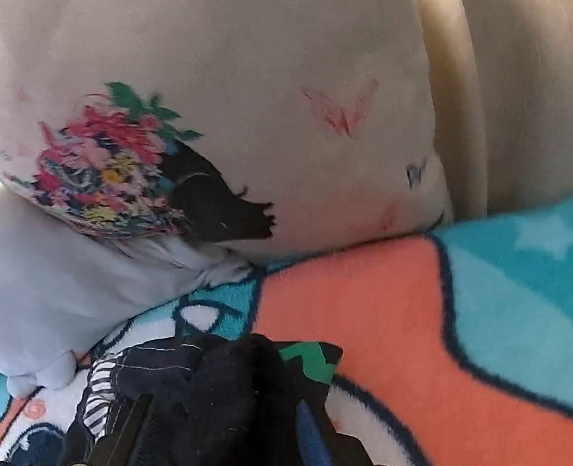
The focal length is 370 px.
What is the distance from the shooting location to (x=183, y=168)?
192mm

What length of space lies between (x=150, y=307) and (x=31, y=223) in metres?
0.128

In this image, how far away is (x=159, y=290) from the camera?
0.283m

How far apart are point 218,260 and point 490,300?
0.671ft

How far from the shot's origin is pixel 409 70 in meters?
0.177

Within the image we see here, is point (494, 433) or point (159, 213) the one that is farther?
point (159, 213)

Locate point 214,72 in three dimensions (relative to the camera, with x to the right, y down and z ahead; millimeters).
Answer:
(-30, -75, 154)

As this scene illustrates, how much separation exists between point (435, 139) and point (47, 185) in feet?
0.892

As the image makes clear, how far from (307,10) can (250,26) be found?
0.085 feet

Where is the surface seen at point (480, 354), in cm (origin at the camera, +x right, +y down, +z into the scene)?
(10.9, 5.9, 17.2)

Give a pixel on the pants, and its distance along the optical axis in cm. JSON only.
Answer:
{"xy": [232, 463], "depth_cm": 10.7}

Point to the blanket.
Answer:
[558,345]

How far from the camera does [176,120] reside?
169 millimetres

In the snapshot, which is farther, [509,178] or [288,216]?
[509,178]

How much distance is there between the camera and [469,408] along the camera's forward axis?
0.496 feet

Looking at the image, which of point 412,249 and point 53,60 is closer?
point 53,60

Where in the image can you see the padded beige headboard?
(558,48)

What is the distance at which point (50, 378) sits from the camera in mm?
258

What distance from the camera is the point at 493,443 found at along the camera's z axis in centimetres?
13.3

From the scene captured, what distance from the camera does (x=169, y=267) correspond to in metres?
0.287
